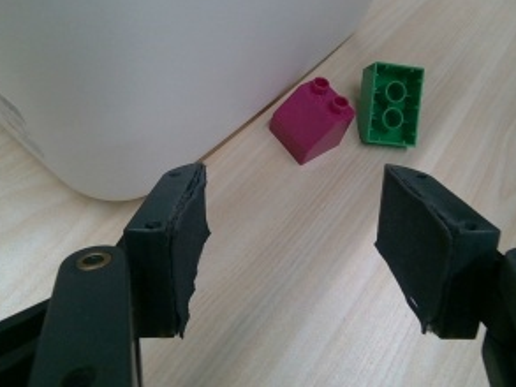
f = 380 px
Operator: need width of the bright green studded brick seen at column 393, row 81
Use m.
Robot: 0.035
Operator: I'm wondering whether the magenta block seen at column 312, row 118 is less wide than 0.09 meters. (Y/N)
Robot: Y
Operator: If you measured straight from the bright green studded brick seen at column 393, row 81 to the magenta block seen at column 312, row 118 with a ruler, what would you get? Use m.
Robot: 0.060
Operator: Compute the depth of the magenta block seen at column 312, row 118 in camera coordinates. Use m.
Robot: 0.209
